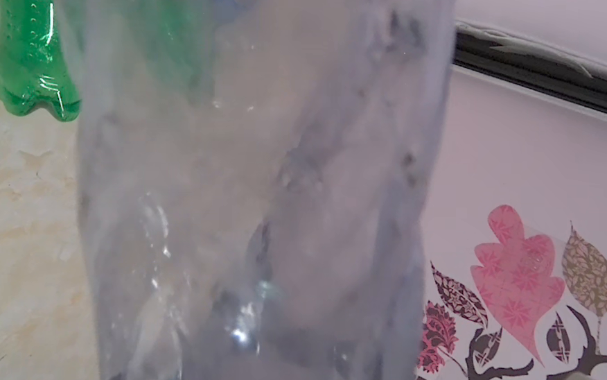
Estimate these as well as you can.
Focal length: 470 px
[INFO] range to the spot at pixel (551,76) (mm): 737
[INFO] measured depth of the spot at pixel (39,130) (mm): 314
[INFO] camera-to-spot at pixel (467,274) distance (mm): 704
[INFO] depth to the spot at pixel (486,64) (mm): 766
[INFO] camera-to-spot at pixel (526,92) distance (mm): 750
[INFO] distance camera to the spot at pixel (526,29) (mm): 715
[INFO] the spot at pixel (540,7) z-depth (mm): 665
